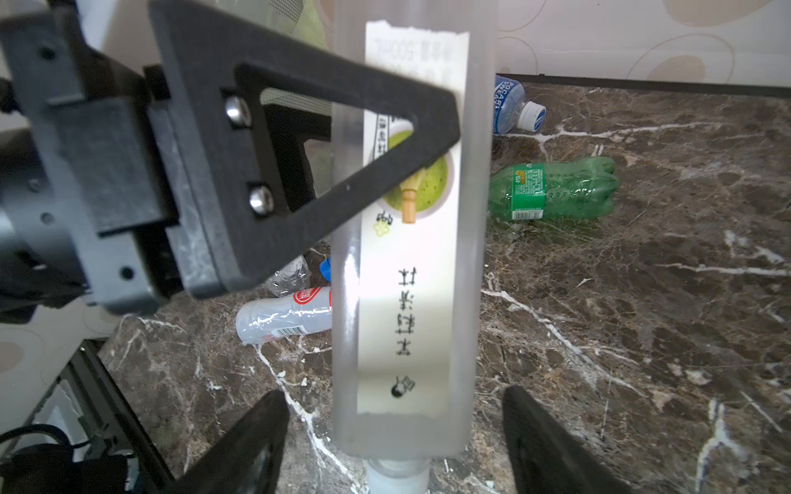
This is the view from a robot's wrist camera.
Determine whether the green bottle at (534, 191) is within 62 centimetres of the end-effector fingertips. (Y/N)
Y.
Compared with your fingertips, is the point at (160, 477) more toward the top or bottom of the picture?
Bottom.
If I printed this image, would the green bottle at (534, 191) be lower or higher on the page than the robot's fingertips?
Higher.
